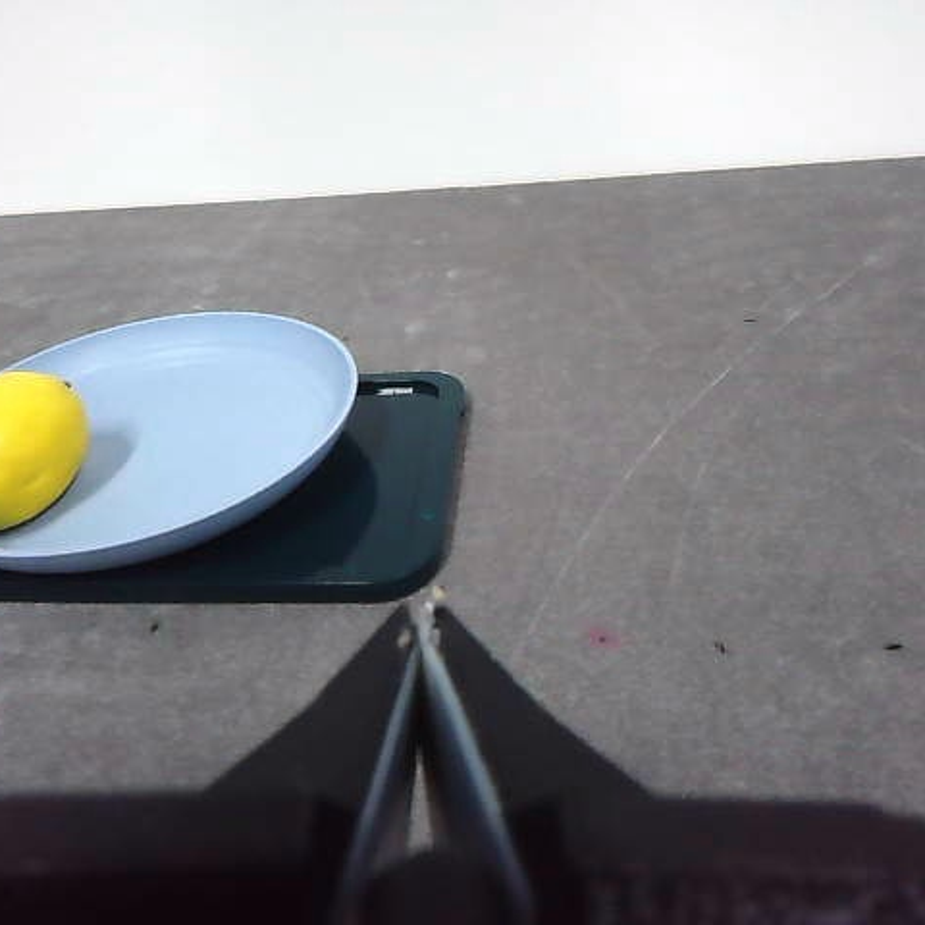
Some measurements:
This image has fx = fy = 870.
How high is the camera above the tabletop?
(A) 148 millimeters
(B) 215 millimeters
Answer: B
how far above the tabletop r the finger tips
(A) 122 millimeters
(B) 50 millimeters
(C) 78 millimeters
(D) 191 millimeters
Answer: A
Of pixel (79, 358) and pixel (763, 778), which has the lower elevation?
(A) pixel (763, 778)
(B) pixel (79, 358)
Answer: A
